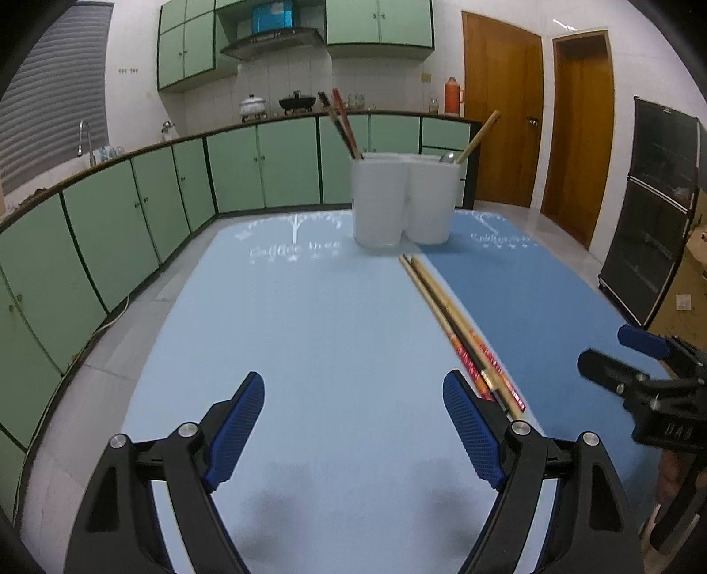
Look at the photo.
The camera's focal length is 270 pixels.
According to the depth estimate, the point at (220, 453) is 0.065 meters from the camera.
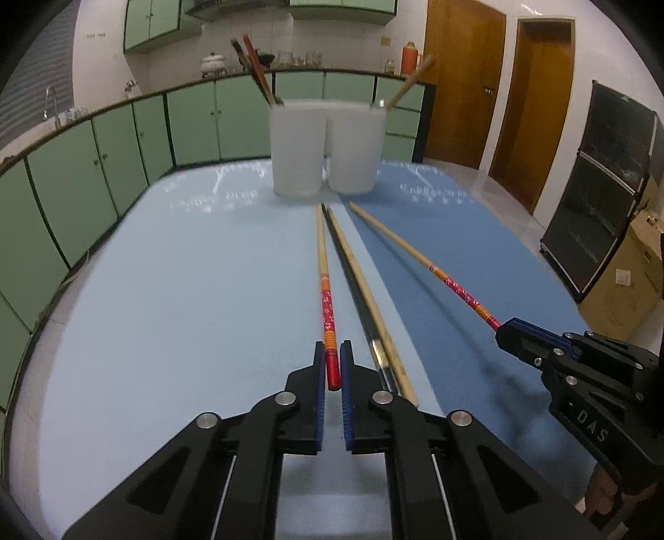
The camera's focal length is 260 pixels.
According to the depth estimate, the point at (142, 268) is 0.209 meters from the camera.
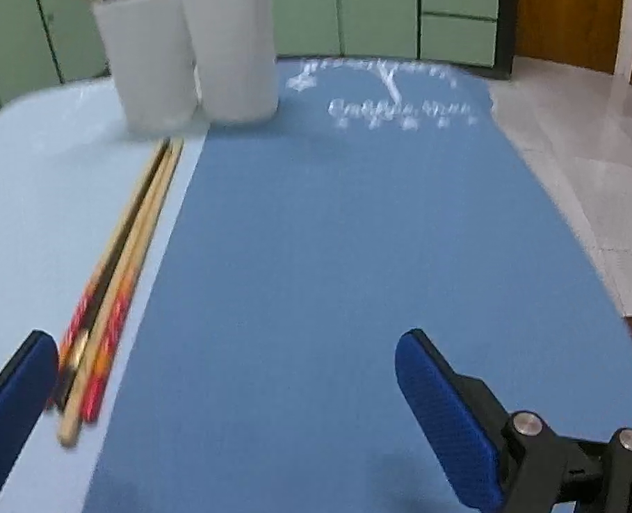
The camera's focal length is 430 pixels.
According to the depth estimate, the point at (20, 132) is 0.363 meters from the camera.
